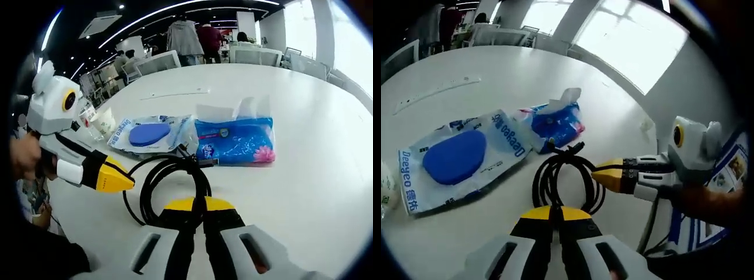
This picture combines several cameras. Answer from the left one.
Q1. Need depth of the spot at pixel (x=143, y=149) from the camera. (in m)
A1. 0.232 m

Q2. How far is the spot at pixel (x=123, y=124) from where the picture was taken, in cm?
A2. 30.3 cm

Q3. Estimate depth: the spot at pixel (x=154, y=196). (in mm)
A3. 175 mm

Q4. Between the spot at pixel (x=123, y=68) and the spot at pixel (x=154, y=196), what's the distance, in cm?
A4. 360.0 cm

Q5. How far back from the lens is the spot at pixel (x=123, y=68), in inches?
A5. 96.2 in

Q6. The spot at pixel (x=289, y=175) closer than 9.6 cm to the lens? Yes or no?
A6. no

